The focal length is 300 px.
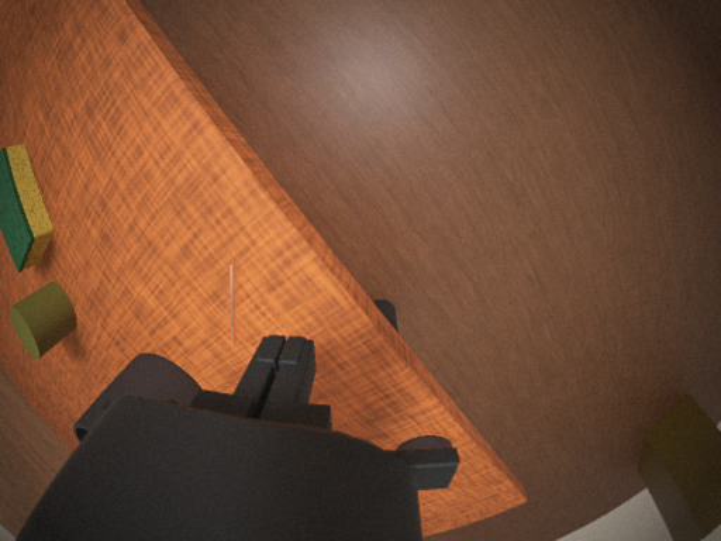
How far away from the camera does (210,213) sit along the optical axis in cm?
15.3

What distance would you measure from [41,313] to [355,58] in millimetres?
766

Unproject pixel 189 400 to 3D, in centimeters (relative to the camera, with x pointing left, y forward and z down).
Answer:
(13.1, 18.8, 10.0)

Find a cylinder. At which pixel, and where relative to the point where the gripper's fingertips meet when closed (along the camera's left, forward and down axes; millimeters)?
[44,319], offset (248, 33, 7)

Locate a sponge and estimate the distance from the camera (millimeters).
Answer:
(35, 212), 141 millimeters

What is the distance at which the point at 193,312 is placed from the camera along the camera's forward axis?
0.178 m

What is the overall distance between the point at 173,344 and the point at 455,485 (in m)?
0.300

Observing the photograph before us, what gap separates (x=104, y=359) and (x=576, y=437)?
1.826 meters

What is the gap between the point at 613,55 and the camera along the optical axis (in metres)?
0.505

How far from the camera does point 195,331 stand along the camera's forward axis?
18.5 centimetres

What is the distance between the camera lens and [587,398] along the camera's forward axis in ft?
3.237

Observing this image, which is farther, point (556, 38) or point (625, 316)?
point (625, 316)

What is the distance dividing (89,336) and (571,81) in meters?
1.102

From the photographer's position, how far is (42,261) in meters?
0.174

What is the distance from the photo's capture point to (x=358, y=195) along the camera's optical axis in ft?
2.412

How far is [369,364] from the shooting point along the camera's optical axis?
185 millimetres

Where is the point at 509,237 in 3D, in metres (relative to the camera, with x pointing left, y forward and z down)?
(-0.411, 0.752, -0.092)

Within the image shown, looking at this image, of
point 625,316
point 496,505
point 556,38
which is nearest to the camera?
point 496,505

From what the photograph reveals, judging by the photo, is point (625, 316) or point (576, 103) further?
point (625, 316)
